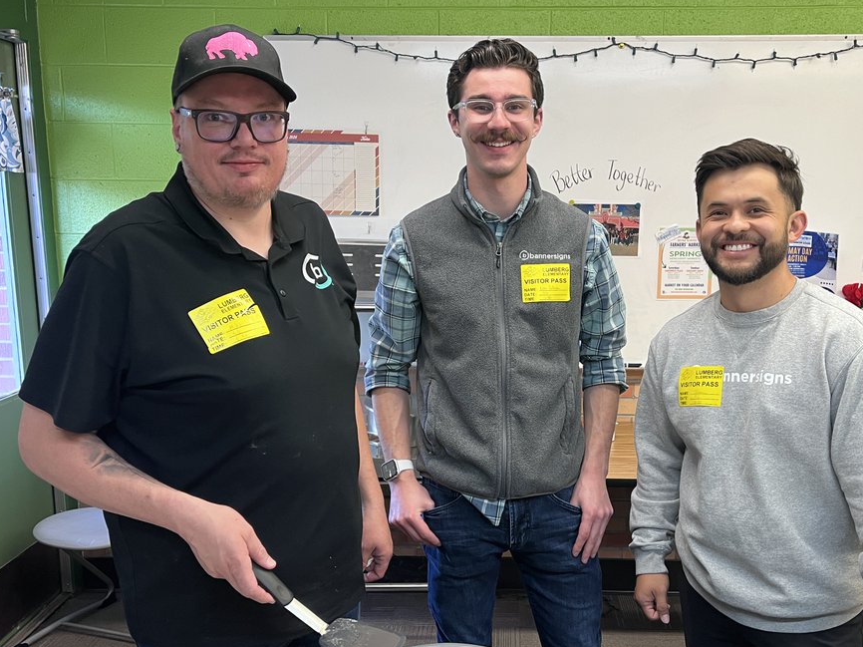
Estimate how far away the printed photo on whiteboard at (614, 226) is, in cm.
321.1
